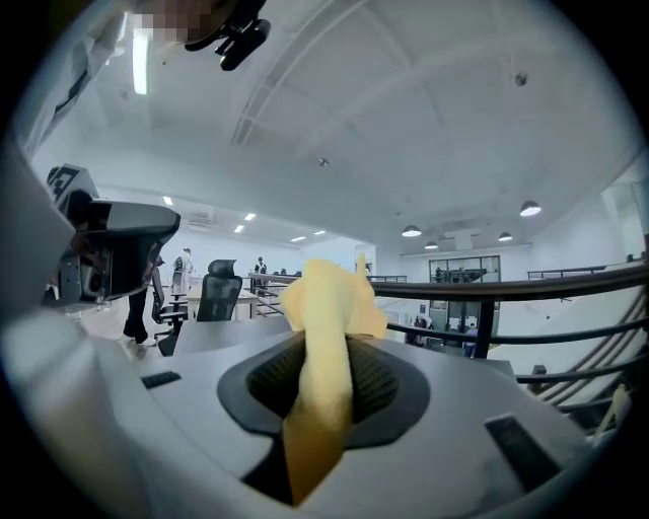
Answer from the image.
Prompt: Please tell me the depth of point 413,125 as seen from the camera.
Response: 6.2 ft

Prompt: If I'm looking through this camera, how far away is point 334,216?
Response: 12.5 ft

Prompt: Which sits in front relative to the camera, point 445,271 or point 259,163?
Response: point 259,163

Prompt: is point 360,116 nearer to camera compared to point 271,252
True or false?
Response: true

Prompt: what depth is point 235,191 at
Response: 8.0 ft

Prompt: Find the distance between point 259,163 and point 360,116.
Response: 6.6 ft

